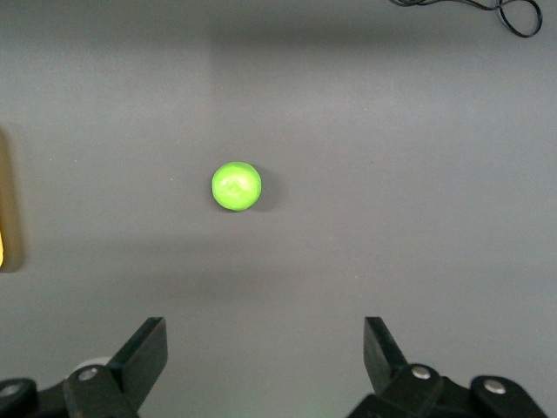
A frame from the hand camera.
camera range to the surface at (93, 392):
9.7 centimetres
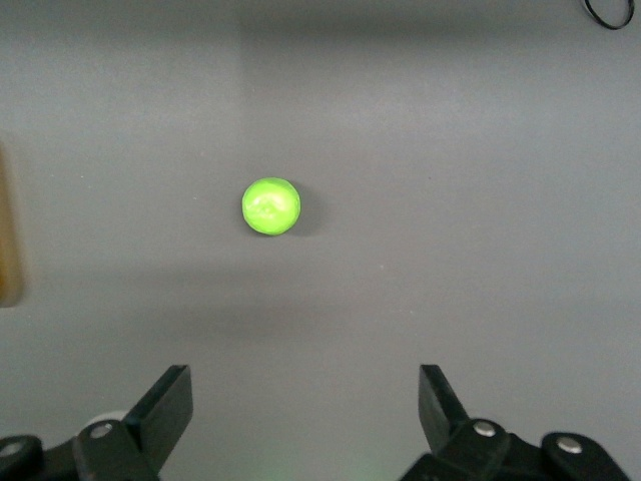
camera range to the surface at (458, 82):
52.7 centimetres
